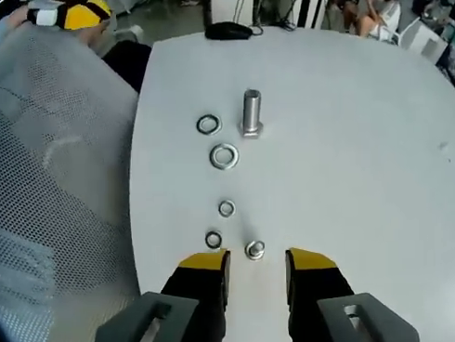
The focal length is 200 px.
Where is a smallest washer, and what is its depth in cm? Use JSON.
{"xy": [227, 205], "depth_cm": 21.6}
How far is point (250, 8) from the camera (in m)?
1.439
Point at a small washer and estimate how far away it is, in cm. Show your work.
Pixel: (209, 119)
Edges: (200, 133), (217, 116)
Span in pixels = √((217 − 200)² + (133 − 116)²) = 24 px
True span ≈ 3.4 cm
Distance from the camera = focal length × true span / span in pixels = 200 × 3.4 / 24 = 28.3 cm
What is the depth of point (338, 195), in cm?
22.6
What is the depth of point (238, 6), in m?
1.397
